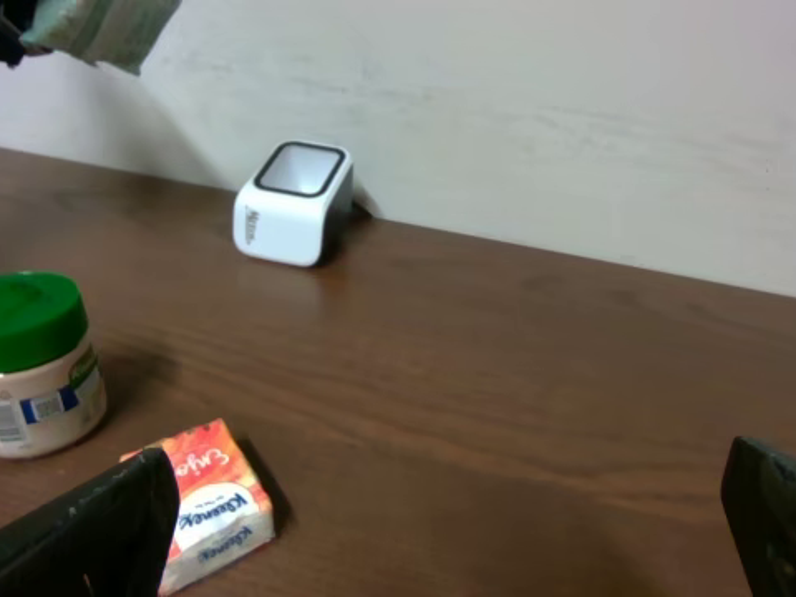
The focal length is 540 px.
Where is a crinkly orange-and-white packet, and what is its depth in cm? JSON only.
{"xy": [224, 528], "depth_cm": 23.6}
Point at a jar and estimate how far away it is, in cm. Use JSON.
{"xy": [14, 357], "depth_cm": 25.4}
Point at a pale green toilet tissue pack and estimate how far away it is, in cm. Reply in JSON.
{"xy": [100, 30], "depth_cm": 38.4}
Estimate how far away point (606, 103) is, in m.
0.532
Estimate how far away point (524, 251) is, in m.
0.603
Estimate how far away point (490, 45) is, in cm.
52.9
